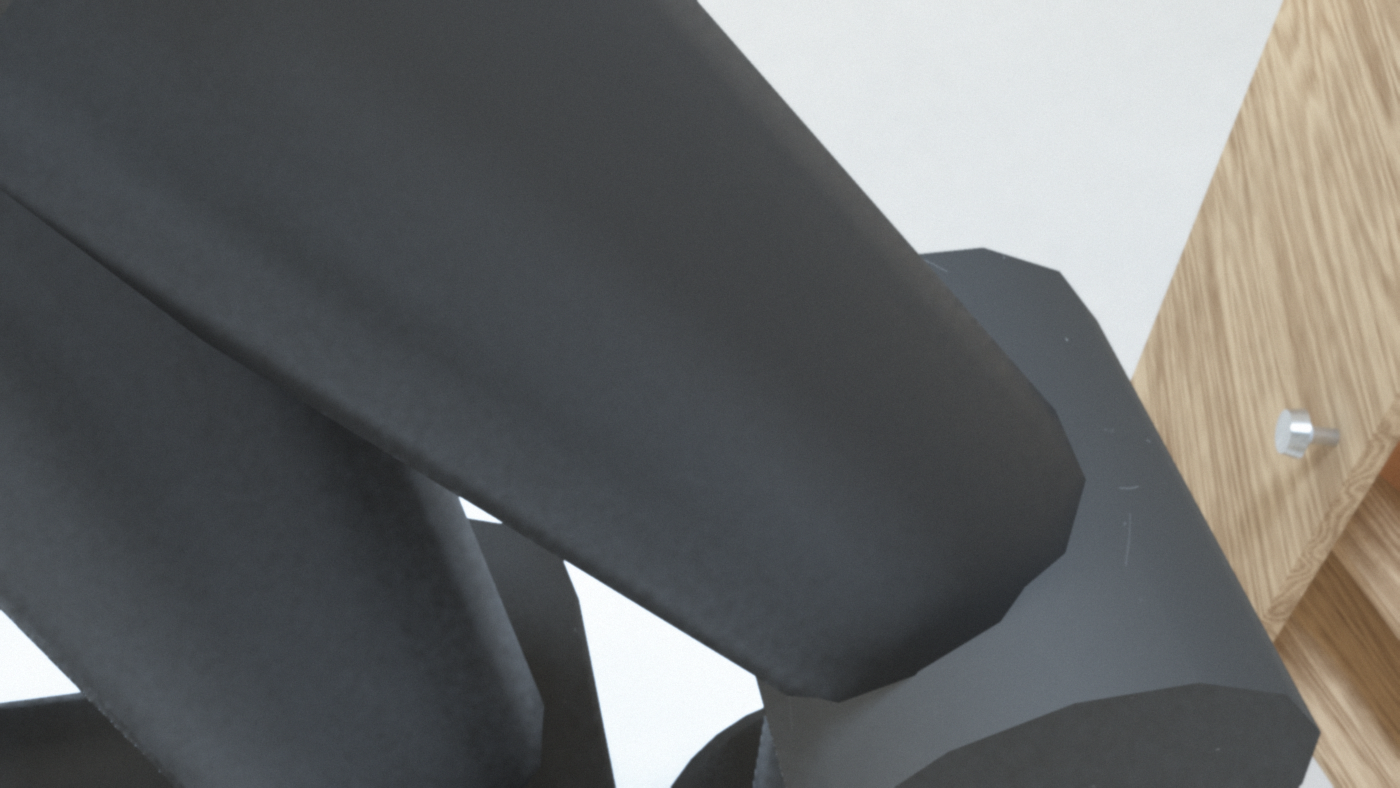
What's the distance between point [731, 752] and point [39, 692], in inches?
My estimate is 6.3 inches.
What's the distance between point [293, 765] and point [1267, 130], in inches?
My estimate is 36.4 inches.
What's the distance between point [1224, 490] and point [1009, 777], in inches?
My estimate is 33.7 inches.
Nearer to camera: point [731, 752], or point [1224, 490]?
Point [731, 752] is nearer the lens.
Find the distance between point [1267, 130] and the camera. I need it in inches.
Maybe 38.5 inches.
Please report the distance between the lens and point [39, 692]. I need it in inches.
Roughly 13.4 inches from the viewpoint.
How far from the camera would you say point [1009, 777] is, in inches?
That's 6.9 inches.
